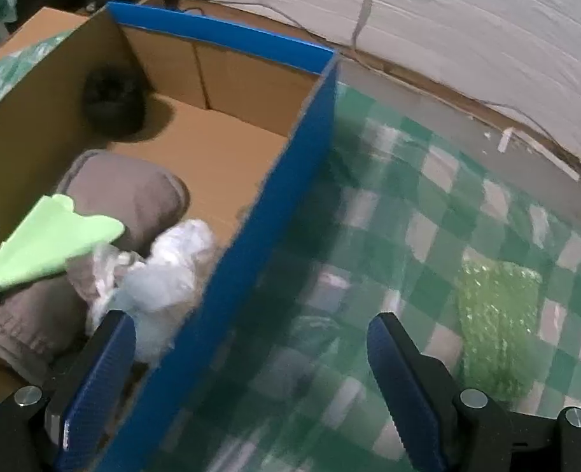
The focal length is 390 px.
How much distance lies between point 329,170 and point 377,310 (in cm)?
12.4

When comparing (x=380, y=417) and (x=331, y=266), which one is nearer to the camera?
(x=380, y=417)

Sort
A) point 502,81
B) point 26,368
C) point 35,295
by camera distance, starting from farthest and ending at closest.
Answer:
1. point 502,81
2. point 35,295
3. point 26,368

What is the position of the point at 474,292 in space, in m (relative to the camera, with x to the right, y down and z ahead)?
(0.140, 0.043, 0.273)

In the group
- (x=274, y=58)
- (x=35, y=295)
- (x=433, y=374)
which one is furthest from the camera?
(x=274, y=58)

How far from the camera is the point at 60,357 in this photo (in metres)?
0.238

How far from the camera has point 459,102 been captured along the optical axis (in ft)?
2.691

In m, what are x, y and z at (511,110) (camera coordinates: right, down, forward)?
(0.514, -0.277, 0.766)

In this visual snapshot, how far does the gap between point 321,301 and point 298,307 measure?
0.056ft

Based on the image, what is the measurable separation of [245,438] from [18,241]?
0.712 ft

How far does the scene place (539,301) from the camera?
283mm

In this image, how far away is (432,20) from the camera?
69.6 centimetres

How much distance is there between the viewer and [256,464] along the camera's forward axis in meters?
0.223

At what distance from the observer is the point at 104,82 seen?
304 mm

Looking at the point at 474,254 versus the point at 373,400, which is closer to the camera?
the point at 373,400

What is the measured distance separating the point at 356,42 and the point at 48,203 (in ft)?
2.650

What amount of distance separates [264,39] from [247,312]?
0.194 meters

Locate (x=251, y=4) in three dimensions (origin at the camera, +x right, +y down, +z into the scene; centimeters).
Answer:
(-9.1, -60.6, 89.8)

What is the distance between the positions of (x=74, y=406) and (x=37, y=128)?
29.9 cm

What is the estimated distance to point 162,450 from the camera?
23.3cm

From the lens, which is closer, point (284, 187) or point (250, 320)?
point (284, 187)

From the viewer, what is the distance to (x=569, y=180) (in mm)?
762

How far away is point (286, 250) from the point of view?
0.296 m
